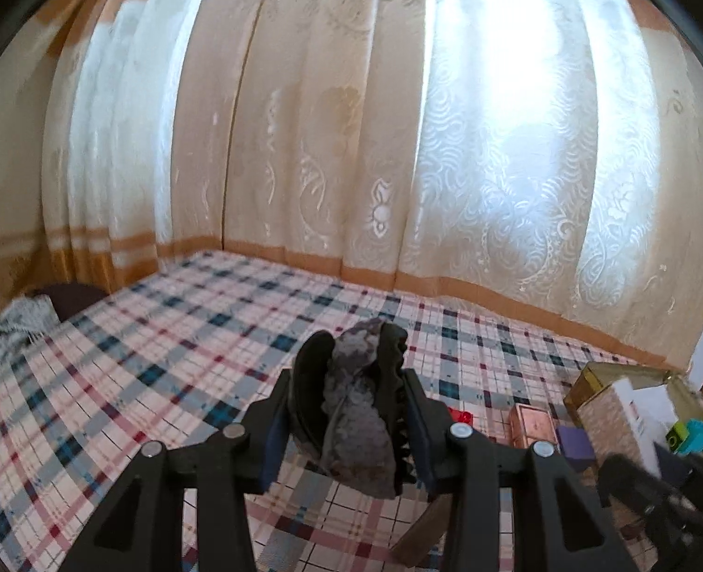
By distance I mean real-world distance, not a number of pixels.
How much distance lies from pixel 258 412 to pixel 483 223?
397mm

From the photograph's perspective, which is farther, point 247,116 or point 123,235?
point 123,235

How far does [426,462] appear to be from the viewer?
6.9cm

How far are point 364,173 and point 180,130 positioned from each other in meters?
0.33

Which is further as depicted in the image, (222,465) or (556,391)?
(556,391)

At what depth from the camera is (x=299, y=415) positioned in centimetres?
8.8

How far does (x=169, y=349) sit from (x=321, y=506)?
203 millimetres

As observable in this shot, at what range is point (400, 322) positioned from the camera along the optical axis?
0.35 m

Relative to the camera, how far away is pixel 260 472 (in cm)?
6.1

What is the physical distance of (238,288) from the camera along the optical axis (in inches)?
14.63

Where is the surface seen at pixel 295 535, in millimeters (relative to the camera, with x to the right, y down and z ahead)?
(-30, 137, 110)

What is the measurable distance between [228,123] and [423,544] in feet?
1.79

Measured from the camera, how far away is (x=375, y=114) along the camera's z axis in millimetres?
329

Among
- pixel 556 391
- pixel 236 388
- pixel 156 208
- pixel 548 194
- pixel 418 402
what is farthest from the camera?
pixel 156 208

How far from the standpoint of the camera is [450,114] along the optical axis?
0.989 feet

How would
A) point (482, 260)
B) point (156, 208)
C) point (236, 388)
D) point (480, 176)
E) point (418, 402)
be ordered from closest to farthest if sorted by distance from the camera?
point (418, 402) → point (236, 388) → point (480, 176) → point (482, 260) → point (156, 208)

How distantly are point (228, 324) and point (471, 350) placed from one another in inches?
11.08

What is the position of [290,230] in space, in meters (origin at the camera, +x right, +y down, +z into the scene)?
(-0.096, -0.089, 0.443)

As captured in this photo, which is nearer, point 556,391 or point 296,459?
point 296,459

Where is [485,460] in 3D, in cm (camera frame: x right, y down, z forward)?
(3.6, 4.6, 6.0)

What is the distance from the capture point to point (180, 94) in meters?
0.34

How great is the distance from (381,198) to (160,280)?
344 millimetres

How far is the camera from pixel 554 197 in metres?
0.31
